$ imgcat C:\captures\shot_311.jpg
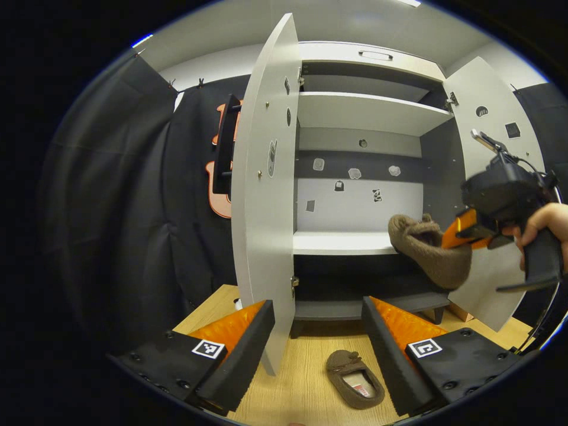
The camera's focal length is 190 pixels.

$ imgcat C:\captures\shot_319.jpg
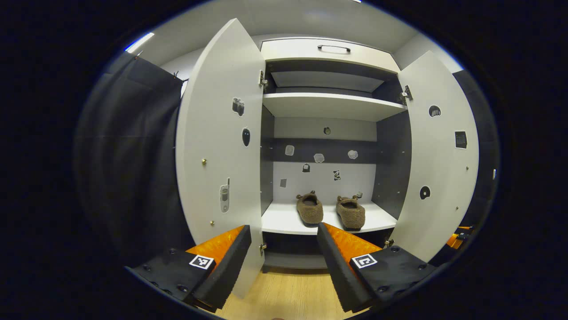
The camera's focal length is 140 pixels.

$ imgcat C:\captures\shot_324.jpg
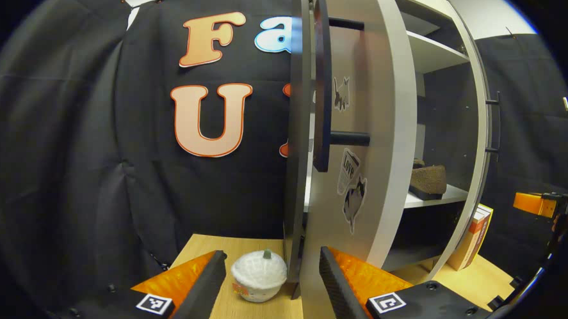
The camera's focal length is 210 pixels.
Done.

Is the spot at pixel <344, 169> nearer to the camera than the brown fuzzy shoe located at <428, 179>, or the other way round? the spot at pixel <344, 169>
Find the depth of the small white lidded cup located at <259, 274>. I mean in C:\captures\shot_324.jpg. about 38.2 centimeters
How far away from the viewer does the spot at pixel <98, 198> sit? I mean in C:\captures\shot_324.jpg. about 49.4 centimeters
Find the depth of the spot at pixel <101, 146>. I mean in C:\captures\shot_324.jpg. about 52.0 centimeters
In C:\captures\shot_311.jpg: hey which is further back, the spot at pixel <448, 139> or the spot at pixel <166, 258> the spot at pixel <166, 258>
